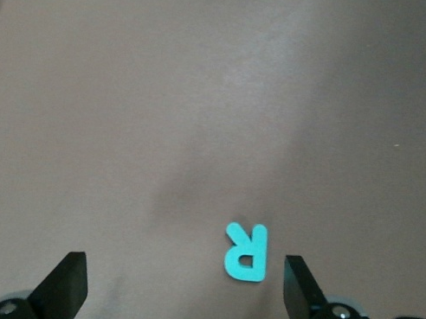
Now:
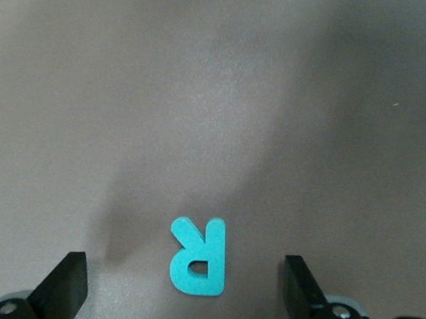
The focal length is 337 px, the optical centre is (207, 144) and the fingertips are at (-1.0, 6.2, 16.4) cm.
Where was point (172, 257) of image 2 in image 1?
[226, 251]
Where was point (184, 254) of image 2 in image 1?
[236, 250]
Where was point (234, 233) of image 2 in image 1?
[273, 236]
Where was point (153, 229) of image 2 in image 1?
[212, 230]
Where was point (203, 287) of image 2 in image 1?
[249, 274]
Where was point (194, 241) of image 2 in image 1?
[243, 240]
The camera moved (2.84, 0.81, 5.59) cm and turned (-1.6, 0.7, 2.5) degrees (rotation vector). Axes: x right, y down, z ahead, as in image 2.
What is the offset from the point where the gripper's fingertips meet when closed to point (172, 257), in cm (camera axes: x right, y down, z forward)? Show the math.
Same point in image 1: (226, 251)
Lens distortion: small
Without the rotation = (226, 251) rotated by (1.6, -0.7, -2.5) degrees = (226, 240)
Disparity in x = 226 - 172 = 54 px
Pixels from centre = 226 - 207 = 19 px
Depth = (focal length * move right - pixels from centre * move ahead) / disparity = (337 * 2.84 - 19 * 5.59) / 54 = (957.08 - 106.21) / 54 = 850.87 / 54 = 15.8 cm
Right of the camera = (x - centre x) * depth / focal length = (172 - 207) * 15.8 / 337 = -1.6 cm
Down from the camera = (y - centre y) * depth / focal length = (257 - 144) * 15.8 / 337 = 5.3 cm
From the fingertips = (right, down, depth) - fingertips = (-1.6, 5.3, 15.8) - (-1.0, 6.2, 16.4) = (-0.6, -0.9, -0.6) cm
Between the fingers? yes
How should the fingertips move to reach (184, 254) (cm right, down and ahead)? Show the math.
Same point in image 1: (236, 250)
Lens distortion: small
Without the rotation = (236, 250) rotated by (1.6, -0.7, -2.5) degrees = (236, 238)
Disparity in x = 236 - 184 = 52 px
Pixels from centre = 236 - 207 = 29 px
Depth = (focal length * move right - pixels from centre * move ahead) / disparity = (337 * 2.84 - 29 * 5.59) / 52 = (957.08 - 162.11) / 52 = 794.97 / 52 = 15.3 cm
Right of the camera = (x - centre x) * depth / focal length = (184 - 207) * 15.3 / 337 = -1.0 cm
Down from the camera = (y - centre y) * depth / focal length = (254 - 144) * 15.3 / 337 = 5.0 cm
From the fingertips = (right, down, depth) - fingertips = (-1.0, 5.0, 15.3) - (-1.0, 6.2, 16.4) = (0.0, -1.2, -1.1) cm
Between the fingers? maybe
